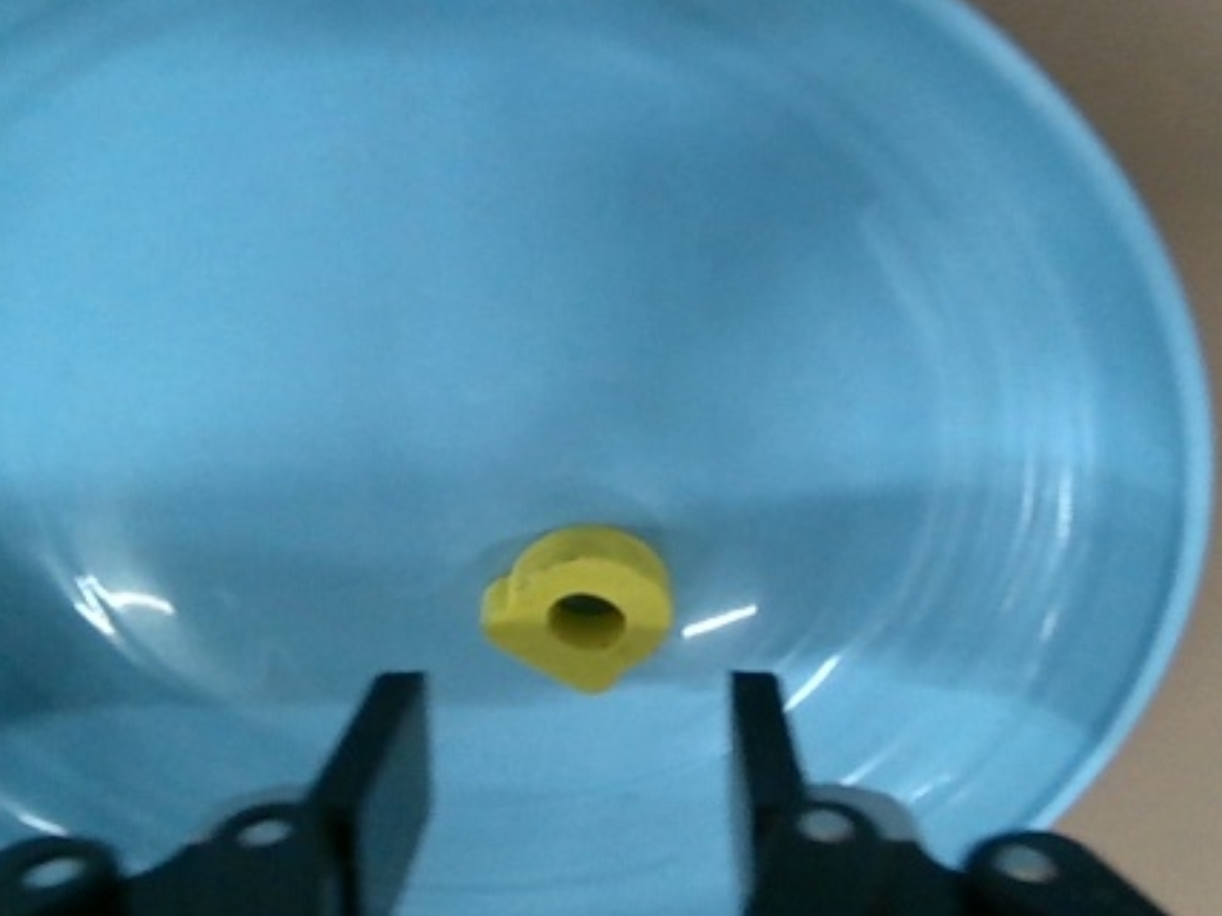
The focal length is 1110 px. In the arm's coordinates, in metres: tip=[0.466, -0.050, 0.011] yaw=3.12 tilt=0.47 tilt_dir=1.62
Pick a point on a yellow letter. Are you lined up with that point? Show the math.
Yellow letter: at (573, 608)
Where the gripper would land: (575, 667)
Offset right in the image ~ 0.001 m
Offset up in the image ~ 0.016 m
Image right, in the arm's axes = (cos(yaw), sin(yaw)) = (cos(3.12), sin(3.12)) = (-1.000, 0.022)
Image up, in the arm's axes = (-sin(yaw), cos(yaw)) = (-0.022, -1.000)
Move = offset right * image right + offset up * image up = 0.001 * (-1.000, 0.022) + 0.016 * (-0.022, -1.000) = (-0.001, -0.016) m
Goal = tip + move = (0.466, -0.050) + (-0.001, -0.016) = (0.465, -0.066) m
Length of the move = sqrt((-0.001)**2 + (-0.016)**2) = 0.016 m
Lined up (within 0.02 m)? 0.016 < 0.02, so yes
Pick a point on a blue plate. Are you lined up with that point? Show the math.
Blue plate: at (64, 130)
Where the gripper would land: (575, 667)
Offset right in the image ~ -0.056 m
Offset up in the image ~ 0.090 m
Image right, in the arm's axes = (cos(yaw), sin(yaw)) = (cos(3.12), sin(3.12)) = (-1.000, 0.022)
Image up, in the arm's axes = (-sin(yaw), cos(yaw)) = (-0.022, -1.000)
Move = offset right * image right + offset up * image up = -0.056 * (-1.000, 0.022) + 0.090 * (-0.022, -1.000) = (0.054, -0.091) m
Goal = tip + move = (0.466, -0.050) + (0.054, -0.091) = (0.520, -0.141) m
Length of the move = sqrt(0.054**2 + (-0.091)**2) = 0.106 m
Lined up (within 0.02 m)? 0.106 >= 0.02, so no
